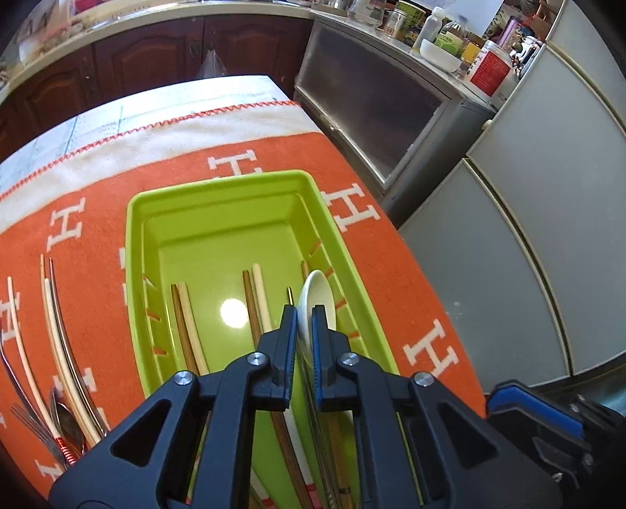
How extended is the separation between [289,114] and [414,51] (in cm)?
50.8

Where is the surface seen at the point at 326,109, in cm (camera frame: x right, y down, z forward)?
(6.3, -44.9, 70.3)

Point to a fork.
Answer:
[29,420]

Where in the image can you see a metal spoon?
(66,422)

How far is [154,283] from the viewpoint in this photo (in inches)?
4.90

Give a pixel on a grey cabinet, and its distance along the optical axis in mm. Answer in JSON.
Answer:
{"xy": [391, 114], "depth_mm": 507}

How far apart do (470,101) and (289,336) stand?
0.514 metres

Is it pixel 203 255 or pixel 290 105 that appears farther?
pixel 290 105

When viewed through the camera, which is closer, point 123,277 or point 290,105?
point 123,277

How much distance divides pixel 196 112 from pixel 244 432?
0.312 metres

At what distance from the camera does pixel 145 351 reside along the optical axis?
8.5 centimetres

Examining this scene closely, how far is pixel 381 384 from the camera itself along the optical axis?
0.065 metres

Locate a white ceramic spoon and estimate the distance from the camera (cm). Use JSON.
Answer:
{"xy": [319, 293], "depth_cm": 13.5}

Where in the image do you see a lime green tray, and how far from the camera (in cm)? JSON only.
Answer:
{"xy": [137, 242], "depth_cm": 11.2}

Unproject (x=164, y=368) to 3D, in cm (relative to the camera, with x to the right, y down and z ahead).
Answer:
(-7.4, 6.4, 9.8)

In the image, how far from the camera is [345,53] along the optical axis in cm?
53.8

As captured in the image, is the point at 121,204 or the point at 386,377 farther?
the point at 121,204

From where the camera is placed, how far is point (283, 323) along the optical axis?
0.105 meters

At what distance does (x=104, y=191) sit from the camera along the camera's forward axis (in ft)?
0.518

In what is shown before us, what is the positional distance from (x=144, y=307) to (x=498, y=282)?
0.567m

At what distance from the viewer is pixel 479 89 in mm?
361

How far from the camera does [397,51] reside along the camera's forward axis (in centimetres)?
38.2
